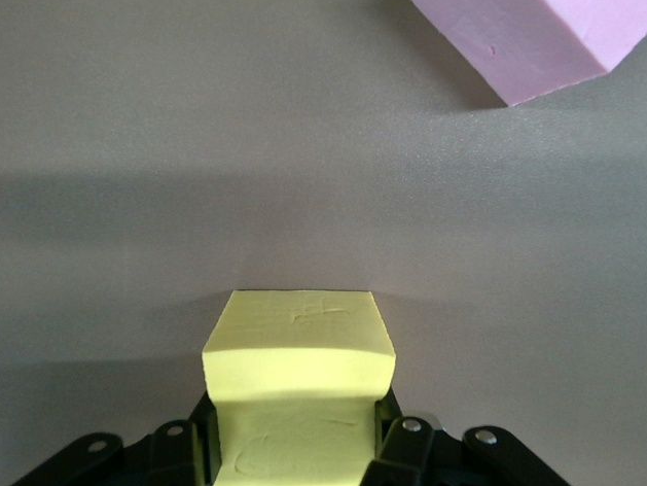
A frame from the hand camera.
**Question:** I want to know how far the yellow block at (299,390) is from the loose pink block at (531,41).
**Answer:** 133 millimetres

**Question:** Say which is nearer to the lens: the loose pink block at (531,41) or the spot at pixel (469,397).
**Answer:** the loose pink block at (531,41)

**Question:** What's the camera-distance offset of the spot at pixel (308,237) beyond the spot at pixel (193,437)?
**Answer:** 68 millimetres

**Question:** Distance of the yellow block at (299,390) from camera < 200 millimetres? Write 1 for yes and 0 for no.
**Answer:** 1

